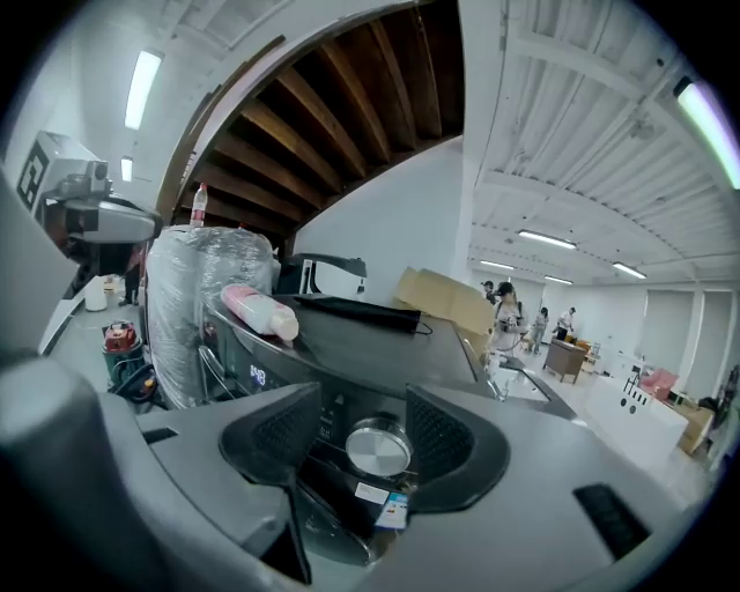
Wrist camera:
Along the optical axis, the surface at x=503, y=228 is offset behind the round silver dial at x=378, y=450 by 110.7 inches.
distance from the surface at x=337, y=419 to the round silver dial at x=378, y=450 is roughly 2.1 inches
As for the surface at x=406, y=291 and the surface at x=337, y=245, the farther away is the surface at x=337, y=245.
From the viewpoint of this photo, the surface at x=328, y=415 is 6.4 inches away.
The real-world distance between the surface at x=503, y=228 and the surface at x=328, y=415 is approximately 167.4 inches.
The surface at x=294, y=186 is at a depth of 50.0 inches.
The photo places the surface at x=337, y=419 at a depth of 6.3 inches.
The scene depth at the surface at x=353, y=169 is 52.7 inches.
